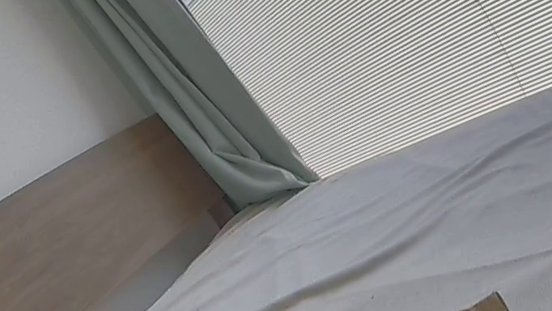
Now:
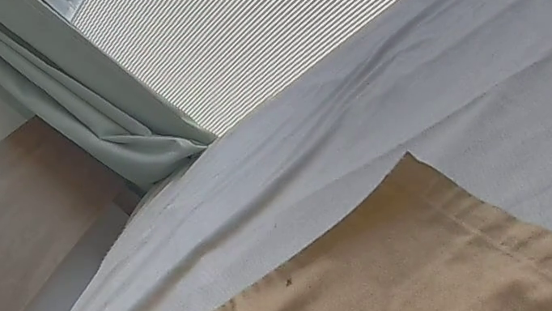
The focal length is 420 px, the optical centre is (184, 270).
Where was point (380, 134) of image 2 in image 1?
[472, 247]
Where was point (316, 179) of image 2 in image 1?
[412, 267]
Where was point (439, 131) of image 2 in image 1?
[517, 267]
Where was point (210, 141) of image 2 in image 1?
[312, 180]
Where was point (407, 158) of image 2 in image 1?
[493, 295]
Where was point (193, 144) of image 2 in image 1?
[295, 179]
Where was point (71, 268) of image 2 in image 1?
[160, 262]
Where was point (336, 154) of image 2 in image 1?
[432, 250]
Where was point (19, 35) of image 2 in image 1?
[160, 39]
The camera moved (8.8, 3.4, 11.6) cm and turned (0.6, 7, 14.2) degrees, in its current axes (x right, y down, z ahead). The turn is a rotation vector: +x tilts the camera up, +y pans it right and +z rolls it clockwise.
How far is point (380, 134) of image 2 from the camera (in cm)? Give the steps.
In image 1: (472, 247)
Lens distortion: too large to triangulate
Depth ≈ 40.1 cm
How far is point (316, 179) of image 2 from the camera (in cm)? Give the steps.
In image 1: (412, 267)
Lens distortion: too large to triangulate
Depth ≈ 44.7 cm
